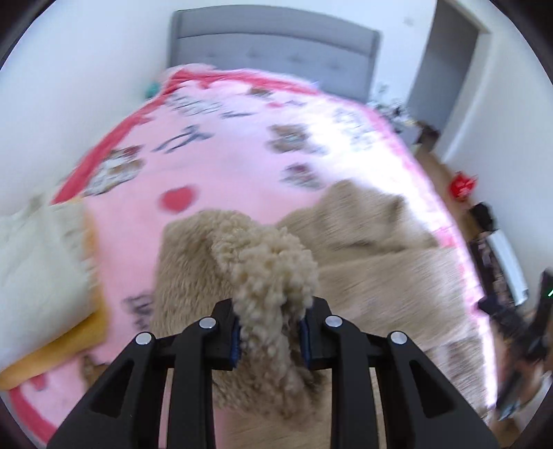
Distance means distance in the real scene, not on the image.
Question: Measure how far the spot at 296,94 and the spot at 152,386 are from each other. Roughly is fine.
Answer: 1288 mm

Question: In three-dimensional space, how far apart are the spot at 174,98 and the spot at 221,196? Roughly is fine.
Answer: 774 mm

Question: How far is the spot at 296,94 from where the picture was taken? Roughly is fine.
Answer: 1023 mm

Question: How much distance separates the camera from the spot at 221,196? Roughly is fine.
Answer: 453 mm

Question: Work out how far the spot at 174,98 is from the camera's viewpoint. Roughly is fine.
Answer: 815 mm

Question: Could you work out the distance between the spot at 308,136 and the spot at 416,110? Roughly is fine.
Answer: 3520 mm

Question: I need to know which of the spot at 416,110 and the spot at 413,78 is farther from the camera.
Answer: The spot at 416,110

